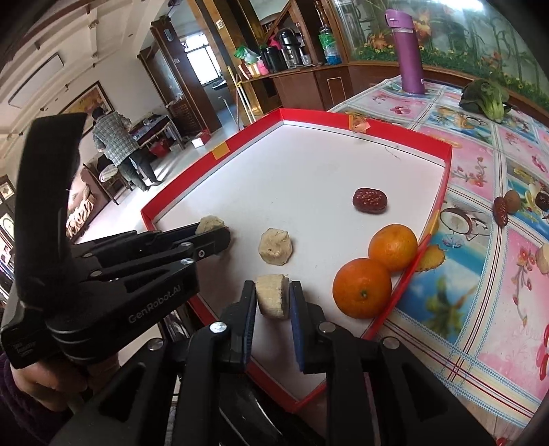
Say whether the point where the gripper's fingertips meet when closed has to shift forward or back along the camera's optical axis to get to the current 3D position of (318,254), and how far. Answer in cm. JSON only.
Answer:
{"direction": "forward", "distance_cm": 1.9}

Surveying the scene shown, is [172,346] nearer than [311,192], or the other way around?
[172,346]

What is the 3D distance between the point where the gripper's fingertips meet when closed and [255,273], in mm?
28

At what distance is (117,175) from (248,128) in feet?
12.42

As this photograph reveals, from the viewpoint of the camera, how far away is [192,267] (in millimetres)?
103

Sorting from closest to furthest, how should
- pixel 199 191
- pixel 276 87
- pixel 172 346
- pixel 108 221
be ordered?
pixel 172 346 → pixel 199 191 → pixel 276 87 → pixel 108 221

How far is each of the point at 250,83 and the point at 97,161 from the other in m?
3.35

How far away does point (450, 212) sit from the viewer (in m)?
0.14

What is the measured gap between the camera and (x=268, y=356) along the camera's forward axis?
11.3cm

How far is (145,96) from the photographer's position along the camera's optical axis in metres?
3.33

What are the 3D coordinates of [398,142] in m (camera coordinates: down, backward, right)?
(-0.105, -0.198, 0.147)

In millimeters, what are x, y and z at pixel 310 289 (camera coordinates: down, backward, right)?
(38, -133, 25)

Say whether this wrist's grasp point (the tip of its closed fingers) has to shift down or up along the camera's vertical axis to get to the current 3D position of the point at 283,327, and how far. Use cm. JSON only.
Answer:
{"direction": "down", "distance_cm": 2.3}

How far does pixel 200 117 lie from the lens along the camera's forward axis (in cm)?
311.8

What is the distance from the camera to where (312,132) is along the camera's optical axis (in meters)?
0.27

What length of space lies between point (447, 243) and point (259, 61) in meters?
1.86

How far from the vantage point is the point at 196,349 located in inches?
2.38

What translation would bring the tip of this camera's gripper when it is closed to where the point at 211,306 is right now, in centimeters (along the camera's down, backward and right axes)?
(1.9, -1.7, -4.6)

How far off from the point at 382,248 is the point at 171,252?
0.12 m

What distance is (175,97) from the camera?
11.060 ft

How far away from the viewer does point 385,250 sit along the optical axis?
108mm

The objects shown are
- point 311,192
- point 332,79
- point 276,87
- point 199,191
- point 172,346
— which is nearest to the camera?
point 172,346

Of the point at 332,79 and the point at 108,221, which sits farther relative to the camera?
the point at 108,221

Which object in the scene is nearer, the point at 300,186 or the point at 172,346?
the point at 172,346

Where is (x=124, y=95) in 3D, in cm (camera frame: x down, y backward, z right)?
(-288.7, -294.3, -313.8)

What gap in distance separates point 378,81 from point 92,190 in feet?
14.47

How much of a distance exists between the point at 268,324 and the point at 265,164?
0.618 ft
